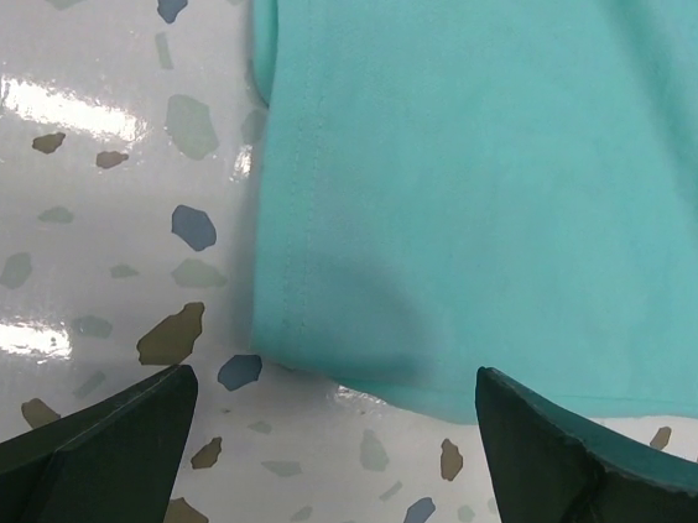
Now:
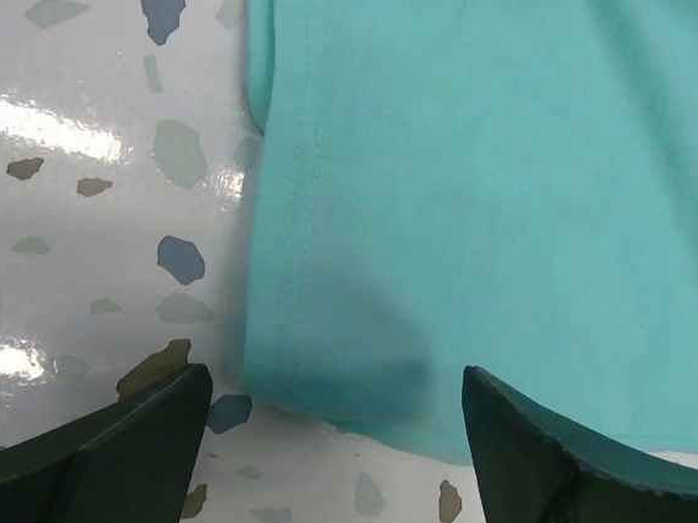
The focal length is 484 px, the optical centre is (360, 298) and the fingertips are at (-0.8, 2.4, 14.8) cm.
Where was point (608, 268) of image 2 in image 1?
[608, 236]
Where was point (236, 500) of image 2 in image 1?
[249, 452]
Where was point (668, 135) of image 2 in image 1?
[671, 102]
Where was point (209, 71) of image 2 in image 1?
[217, 47]
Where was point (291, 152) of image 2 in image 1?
[295, 124]
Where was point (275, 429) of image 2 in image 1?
[284, 386]
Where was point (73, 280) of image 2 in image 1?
[95, 246]
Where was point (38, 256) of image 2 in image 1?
[64, 225]
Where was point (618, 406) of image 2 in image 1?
[617, 371]
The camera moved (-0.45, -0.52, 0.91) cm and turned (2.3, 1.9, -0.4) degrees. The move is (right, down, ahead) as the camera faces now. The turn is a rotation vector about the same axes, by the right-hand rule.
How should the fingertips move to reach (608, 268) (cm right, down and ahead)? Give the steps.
In image 1: (608, 236)
Lens distortion: small
Without the rotation = (608, 236) rotated by (-2.3, -1.9, 0.4) degrees = (587, 258)
Shift in x = 587 - 608 = -21 px
Pixels from centre = 587 - 360 = 227 px
Depth = (focal length * move right - pixels from centre * move ahead) / shift = (484 * (-0.45) - 227 * 0.91) / (-21) = (-217.8 - 206.57) / (-21) = -424.37 / (-21) = 20.2 cm
Right of the camera = (x - centre x) * depth / focal length = (608 - 360) * 20.2 / 484 = 10.4 cm
Down from the camera = (y - centre y) * depth / focal length = (268 - 298) * 20.2 / 484 = -1.3 cm
From the fingertips = (right, down, depth) - fingertips = (10.4, -1.3, 20.2) - (-0.8, 2.4, 14.8) = (11.2, -3.7, 5.4) cm
Between the fingers? no
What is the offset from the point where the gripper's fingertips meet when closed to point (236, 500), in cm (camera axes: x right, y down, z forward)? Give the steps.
In image 1: (249, 452)
Lens distortion: small
Without the rotation = (249, 452) rotated by (-2.3, -1.9, 0.4) degrees = (229, 474)
Shift in y = 474 - 500 = -26 px
Pixels from centre = 474 - 298 = 176 px
Depth = (focal length * move down - pixels from centre * move ahead) / shift = (484 * (-0.52) - 176 * 0.91) / (-26) = (-251.68 - 160.16) / (-26) = -411.84 / (-26) = 15.8 cm
Right of the camera = (x - centre x) * depth / focal length = (236 - 360) * 15.8 / 484 = -4.0 cm
Down from the camera = (y - centre y) * depth / focal length = (500 - 298) * 15.8 / 484 = 6.6 cm
From the fingertips = (right, down, depth) - fingertips = (-4.0, 6.6, 15.8) - (-0.8, 2.4, 14.8) = (-3.2, 4.2, 1.0) cm
Between the fingers? no
